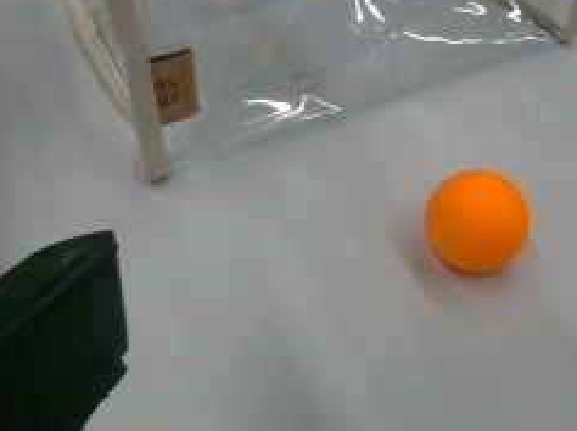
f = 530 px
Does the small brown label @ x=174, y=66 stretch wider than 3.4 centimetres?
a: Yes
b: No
b
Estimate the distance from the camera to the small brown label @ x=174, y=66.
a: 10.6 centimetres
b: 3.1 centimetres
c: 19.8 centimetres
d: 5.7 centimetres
c
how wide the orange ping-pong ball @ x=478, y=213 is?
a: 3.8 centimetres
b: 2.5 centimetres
a
